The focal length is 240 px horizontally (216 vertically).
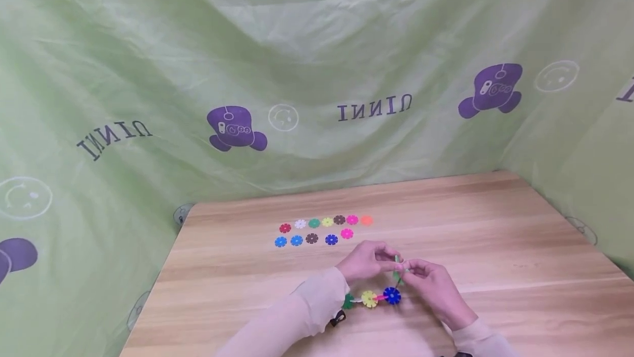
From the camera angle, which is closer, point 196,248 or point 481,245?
point 481,245

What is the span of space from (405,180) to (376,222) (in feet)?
0.667

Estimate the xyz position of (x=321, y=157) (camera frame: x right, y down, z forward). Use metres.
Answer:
(0.011, -0.062, 0.651)

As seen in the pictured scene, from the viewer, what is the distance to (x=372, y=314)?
1.538 ft

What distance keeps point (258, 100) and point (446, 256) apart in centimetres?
57.6

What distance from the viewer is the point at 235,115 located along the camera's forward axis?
0.540 m

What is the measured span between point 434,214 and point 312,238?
1.090 feet

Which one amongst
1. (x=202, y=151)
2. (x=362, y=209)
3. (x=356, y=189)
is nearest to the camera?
(x=202, y=151)

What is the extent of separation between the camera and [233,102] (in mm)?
521

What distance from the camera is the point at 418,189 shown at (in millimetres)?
716

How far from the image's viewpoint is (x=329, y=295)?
1.261ft

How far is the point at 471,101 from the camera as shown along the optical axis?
58.1 cm

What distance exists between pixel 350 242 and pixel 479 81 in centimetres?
52.0

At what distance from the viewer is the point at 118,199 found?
0.525 meters

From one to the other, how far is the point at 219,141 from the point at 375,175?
454 mm

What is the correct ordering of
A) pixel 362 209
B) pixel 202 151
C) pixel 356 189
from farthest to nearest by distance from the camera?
pixel 356 189, pixel 362 209, pixel 202 151

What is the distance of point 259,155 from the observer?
2.026 feet

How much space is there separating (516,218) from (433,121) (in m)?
0.336

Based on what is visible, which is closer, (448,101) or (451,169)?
(448,101)

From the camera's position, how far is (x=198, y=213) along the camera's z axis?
2.421ft

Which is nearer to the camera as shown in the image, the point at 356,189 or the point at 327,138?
the point at 327,138

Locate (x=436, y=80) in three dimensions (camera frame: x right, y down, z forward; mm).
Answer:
(277, -252, 548)

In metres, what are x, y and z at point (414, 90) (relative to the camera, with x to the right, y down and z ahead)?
(0.225, -0.226, 0.550)
